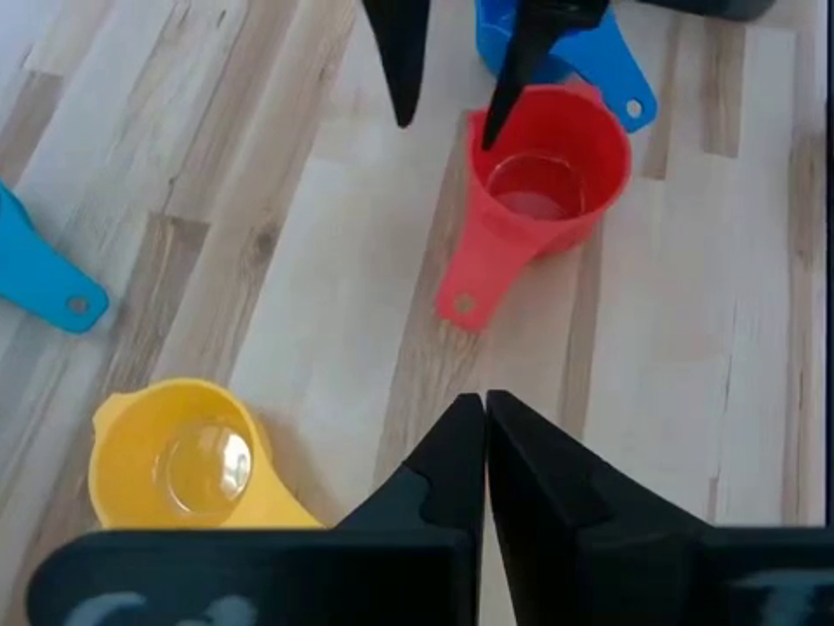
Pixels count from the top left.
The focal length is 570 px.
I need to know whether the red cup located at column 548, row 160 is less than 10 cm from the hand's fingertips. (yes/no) no
